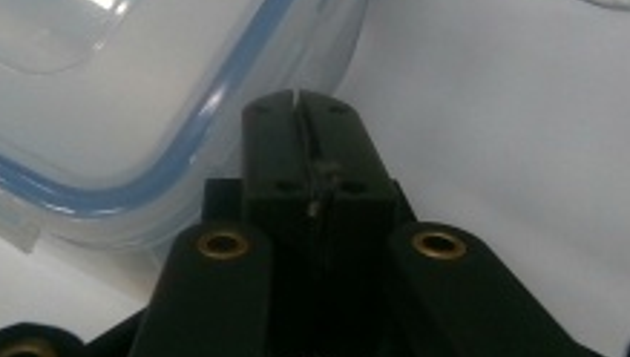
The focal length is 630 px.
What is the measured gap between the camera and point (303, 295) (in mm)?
83

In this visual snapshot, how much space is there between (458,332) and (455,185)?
106mm

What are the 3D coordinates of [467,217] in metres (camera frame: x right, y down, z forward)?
(0.037, 0.009, 0.163)

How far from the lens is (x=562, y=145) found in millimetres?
172

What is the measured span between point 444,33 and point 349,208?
0.125 m

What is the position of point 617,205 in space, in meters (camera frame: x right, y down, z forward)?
(0.073, 0.006, 0.164)

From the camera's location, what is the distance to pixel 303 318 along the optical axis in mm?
83

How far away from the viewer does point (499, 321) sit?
0.066 metres

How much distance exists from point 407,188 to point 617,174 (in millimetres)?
52

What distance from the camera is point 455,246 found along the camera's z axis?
78 millimetres

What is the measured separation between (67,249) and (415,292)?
114 mm

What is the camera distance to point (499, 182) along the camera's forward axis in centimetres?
16.7

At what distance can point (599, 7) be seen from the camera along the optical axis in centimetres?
19.4

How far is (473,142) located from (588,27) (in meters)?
0.054

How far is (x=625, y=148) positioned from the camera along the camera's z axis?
0.172 meters

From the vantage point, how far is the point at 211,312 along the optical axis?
6.4 centimetres

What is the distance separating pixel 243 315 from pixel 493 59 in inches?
5.63

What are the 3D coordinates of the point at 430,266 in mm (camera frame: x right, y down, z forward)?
(13, 10, 74)
